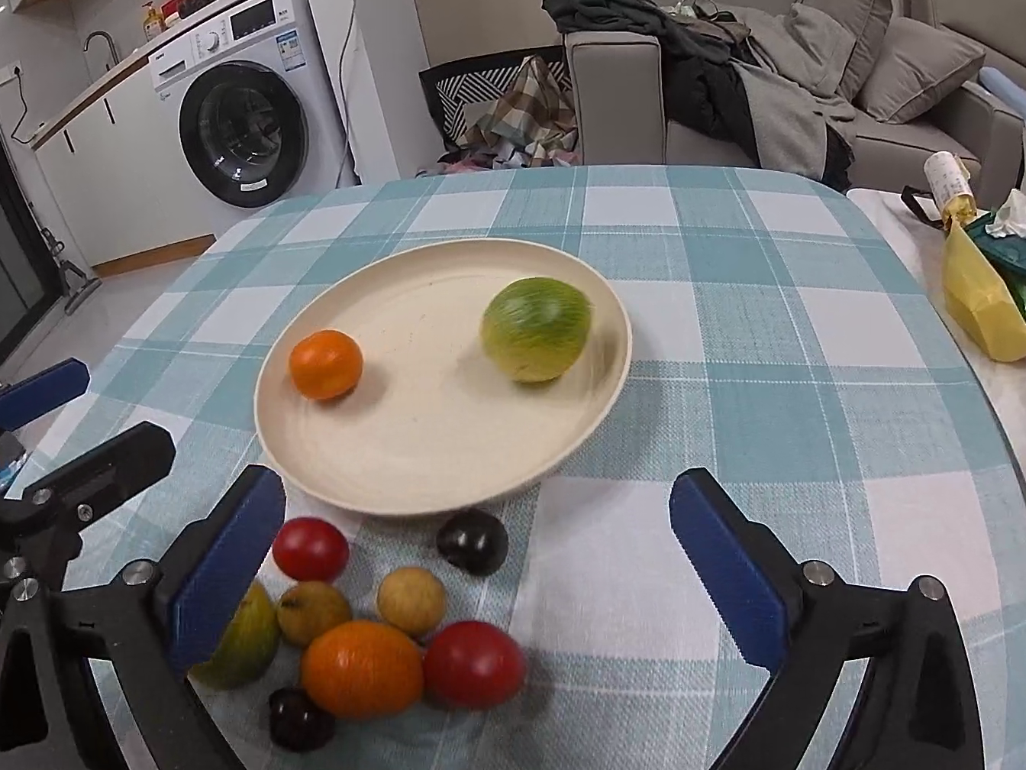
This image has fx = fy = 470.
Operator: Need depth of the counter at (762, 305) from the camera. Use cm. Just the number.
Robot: 25.1
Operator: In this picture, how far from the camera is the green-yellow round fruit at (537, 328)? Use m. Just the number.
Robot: 0.211
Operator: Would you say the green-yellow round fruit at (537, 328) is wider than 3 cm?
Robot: yes
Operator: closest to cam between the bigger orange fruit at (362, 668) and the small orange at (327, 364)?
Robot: bigger orange fruit
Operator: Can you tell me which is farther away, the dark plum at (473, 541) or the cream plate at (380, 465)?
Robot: cream plate
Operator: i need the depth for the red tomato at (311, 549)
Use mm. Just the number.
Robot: 161
